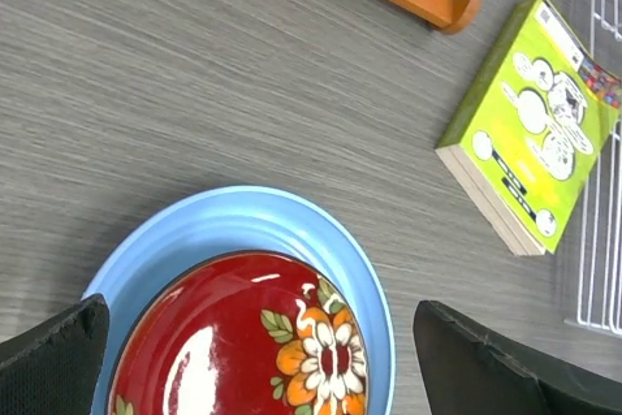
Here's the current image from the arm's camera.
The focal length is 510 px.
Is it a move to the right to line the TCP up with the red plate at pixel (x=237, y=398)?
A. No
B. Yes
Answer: A. No
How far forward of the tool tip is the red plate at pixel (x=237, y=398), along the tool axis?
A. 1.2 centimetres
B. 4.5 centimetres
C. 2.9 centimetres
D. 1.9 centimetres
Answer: C. 2.9 centimetres
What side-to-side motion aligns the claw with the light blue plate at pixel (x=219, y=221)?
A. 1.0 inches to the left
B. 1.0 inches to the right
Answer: A. 1.0 inches to the left
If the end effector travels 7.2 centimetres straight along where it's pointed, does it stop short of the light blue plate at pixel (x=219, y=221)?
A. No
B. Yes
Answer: B. Yes
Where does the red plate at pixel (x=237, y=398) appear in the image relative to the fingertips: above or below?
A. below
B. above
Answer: A. below
